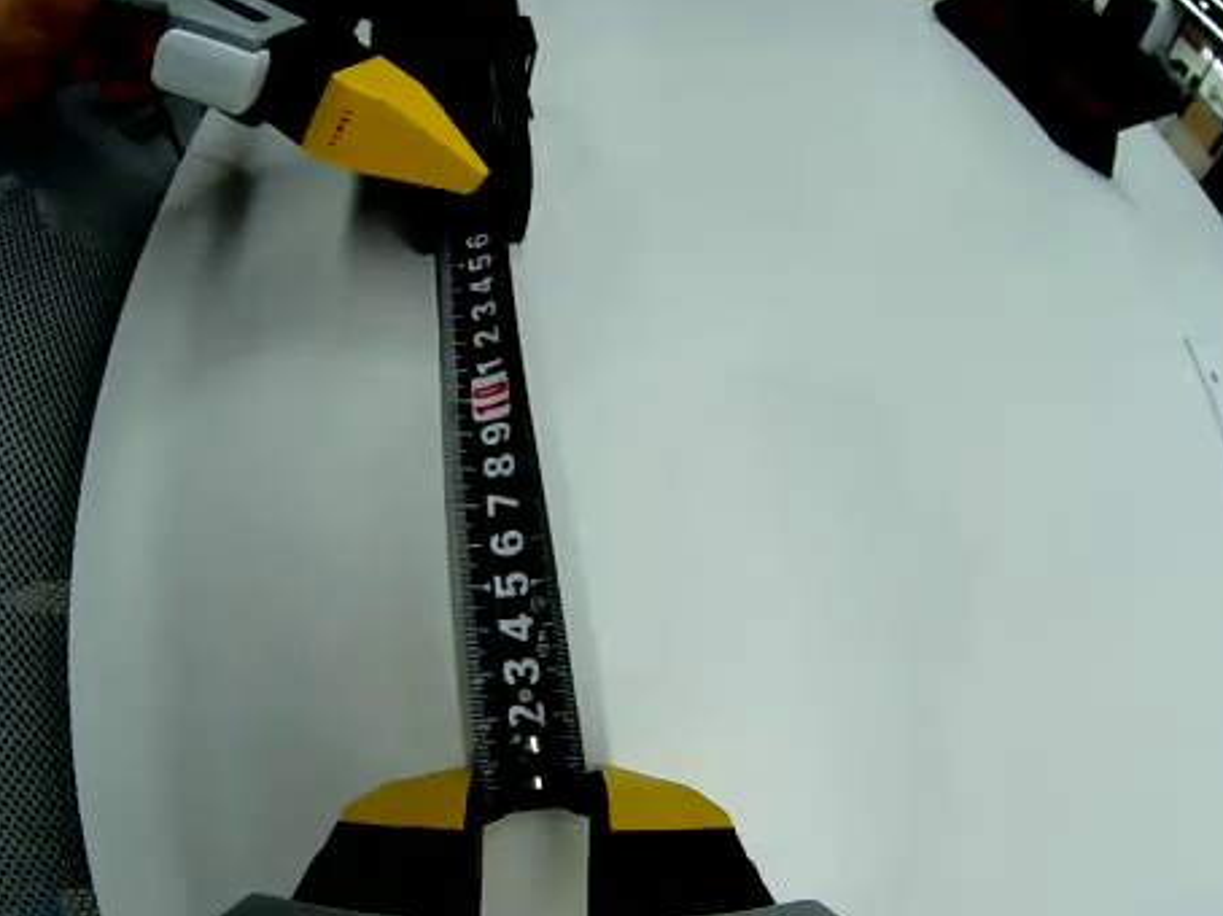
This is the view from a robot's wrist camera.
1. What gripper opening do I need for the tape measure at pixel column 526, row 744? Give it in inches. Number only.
0.9
